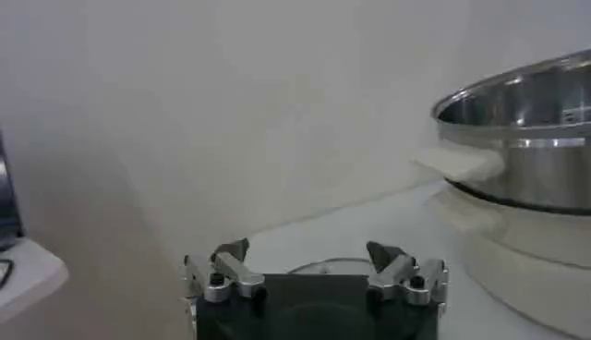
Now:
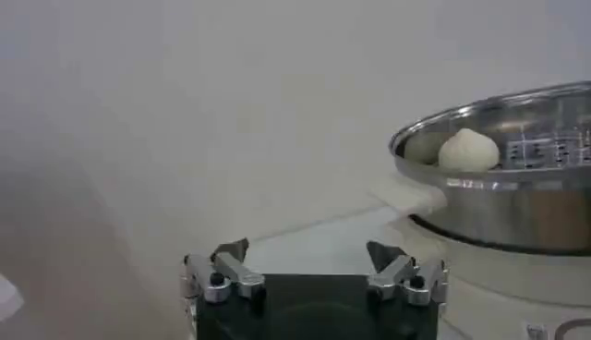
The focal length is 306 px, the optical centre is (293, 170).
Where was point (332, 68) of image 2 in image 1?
[364, 42]
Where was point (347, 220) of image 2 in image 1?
[379, 201]
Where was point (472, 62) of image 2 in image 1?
[516, 29]
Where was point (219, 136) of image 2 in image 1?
[248, 116]
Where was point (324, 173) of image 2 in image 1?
[355, 152]
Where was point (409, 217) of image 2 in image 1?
[456, 187]
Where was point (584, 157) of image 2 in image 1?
out of view
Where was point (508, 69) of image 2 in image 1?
[558, 35]
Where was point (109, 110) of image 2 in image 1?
[140, 93]
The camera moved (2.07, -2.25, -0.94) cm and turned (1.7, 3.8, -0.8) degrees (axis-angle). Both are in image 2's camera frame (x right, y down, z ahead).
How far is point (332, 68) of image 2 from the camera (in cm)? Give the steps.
Match in image 1: (364, 42)
Lens distortion: small
Corrected for the turn = (364, 42) rotated by (-1.7, -3.8, 0.8) degrees = (344, 55)
Disparity in y = 55 - 68 = -13 px
Pixels from centre = 55 - 170 = -115 px
Depth = (focal length * move down - pixels from centre * move ahead) / disparity = (306 * (-2.25) - (-115) * (-0.94)) / (-13) = (-688.5 - 108.1) / (-13) = -796.6 / (-13) = 61.3 cm
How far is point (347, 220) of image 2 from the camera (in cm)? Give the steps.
Match in image 1: (379, 201)
Lens distortion: small
Corrected for the turn = (379, 201) rotated by (-1.7, -3.8, 0.8) degrees = (357, 211)
Disparity in x = 357 - 347 = 10 px
Pixels from centre = 357 - 293 = 64 px
Depth = (focal length * move right - pixels from centre * move ahead) / disparity = (306 * 2.07 - 64 * (-0.94)) / 10 = (633.42 - (-60.16)) / 10 = 693.58 / 10 = 69.4 cm
